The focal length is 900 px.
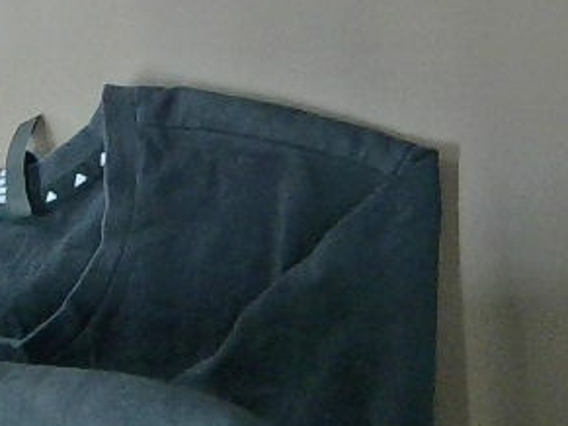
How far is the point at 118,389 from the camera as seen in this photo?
19.5 centimetres

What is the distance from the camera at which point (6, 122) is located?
448 millimetres

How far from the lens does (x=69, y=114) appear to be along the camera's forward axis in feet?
1.365

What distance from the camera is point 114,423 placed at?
189mm

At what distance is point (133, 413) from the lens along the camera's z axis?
18.6 centimetres
